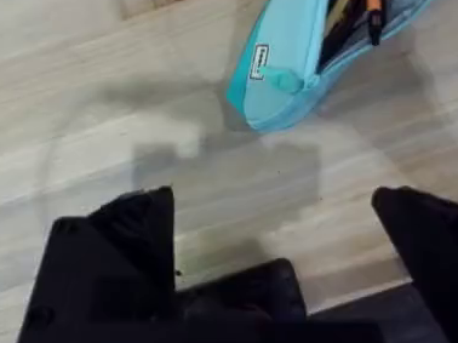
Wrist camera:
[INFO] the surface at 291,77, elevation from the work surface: 0.080 m
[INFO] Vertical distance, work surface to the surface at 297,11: 0.067 m
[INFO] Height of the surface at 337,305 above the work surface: 0.000 m
